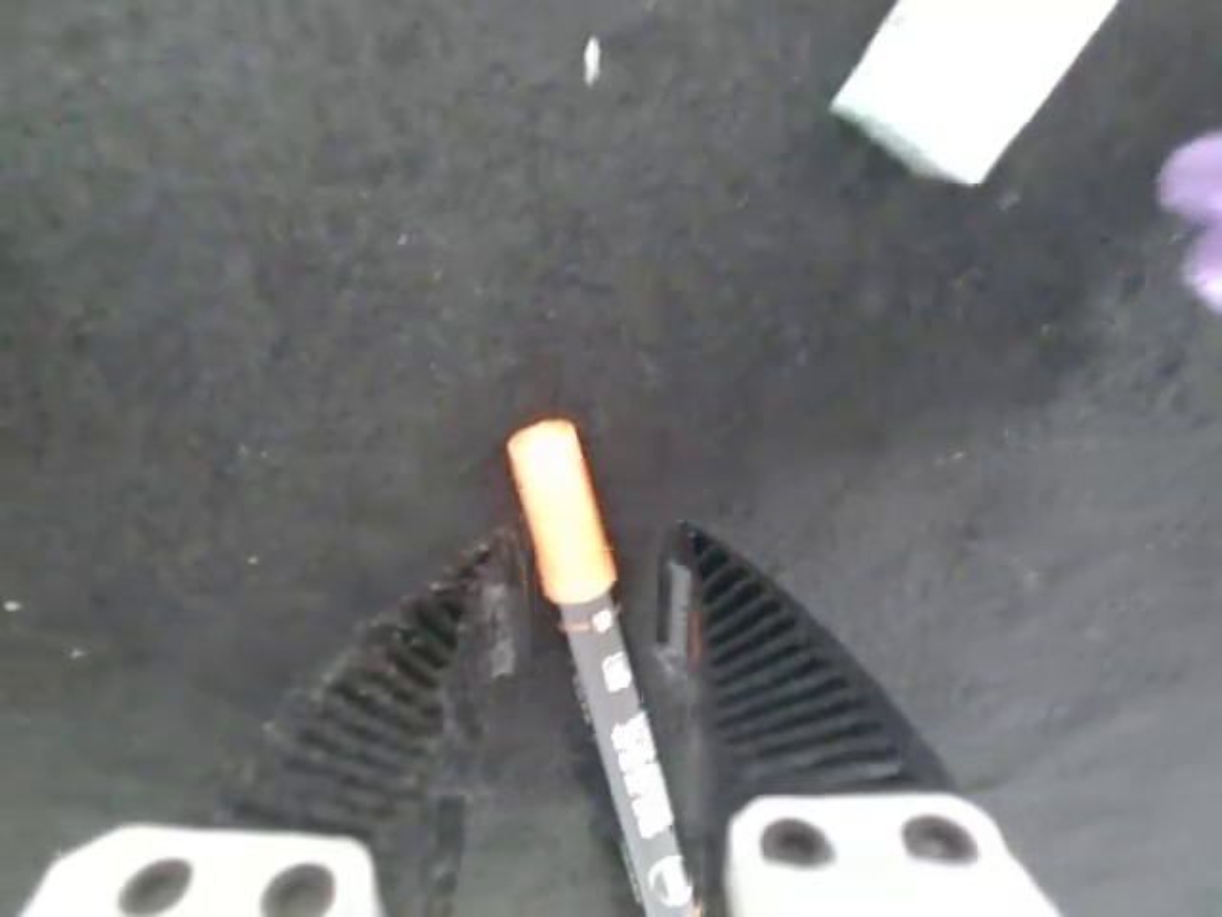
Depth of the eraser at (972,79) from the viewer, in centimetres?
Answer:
~9.8 centimetres
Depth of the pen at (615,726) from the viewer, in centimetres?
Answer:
~13.6 centimetres
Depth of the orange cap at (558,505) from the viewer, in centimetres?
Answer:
~12.5 centimetres
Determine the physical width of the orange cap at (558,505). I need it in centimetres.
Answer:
~1.1 centimetres
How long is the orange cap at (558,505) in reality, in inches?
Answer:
~1.1 inches
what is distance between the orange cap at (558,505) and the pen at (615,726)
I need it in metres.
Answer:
~0.038 metres
